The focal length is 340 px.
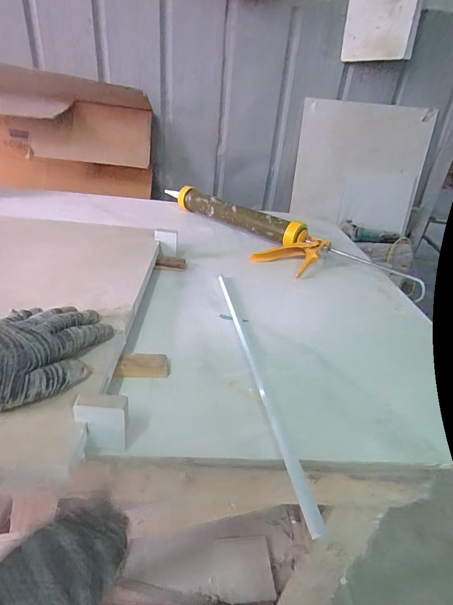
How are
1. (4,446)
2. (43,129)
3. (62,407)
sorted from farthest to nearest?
(43,129)
(62,407)
(4,446)

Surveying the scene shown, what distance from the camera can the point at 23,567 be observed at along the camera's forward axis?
26.3 centimetres

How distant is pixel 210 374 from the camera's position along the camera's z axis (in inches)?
15.87

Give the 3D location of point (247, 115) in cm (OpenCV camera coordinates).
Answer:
(9.0, -80.7, 146.5)

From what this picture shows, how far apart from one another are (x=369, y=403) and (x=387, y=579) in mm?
894

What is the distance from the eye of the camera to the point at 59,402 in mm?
302

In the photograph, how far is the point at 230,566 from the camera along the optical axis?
0.932 metres

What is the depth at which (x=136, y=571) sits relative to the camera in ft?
2.964

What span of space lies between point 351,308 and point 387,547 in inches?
34.40

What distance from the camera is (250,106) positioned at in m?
1.452

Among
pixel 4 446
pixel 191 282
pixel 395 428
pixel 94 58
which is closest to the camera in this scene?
pixel 4 446

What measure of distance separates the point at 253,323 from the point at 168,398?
0.185 meters

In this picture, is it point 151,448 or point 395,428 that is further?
point 395,428

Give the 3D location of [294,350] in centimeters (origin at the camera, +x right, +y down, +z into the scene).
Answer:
(9.1, 6.4, 45.7)

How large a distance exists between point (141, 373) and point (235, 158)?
1346mm

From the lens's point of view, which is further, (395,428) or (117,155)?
(117,155)

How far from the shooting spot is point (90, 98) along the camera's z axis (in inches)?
46.84

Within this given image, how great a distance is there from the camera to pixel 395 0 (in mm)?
1080

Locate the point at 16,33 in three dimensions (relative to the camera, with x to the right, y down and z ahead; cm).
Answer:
(-78.1, -99.9, 126.2)

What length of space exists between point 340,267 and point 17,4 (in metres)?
1.477

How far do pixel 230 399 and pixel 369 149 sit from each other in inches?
53.60

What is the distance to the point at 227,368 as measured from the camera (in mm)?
412

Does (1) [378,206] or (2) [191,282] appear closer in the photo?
(2) [191,282]
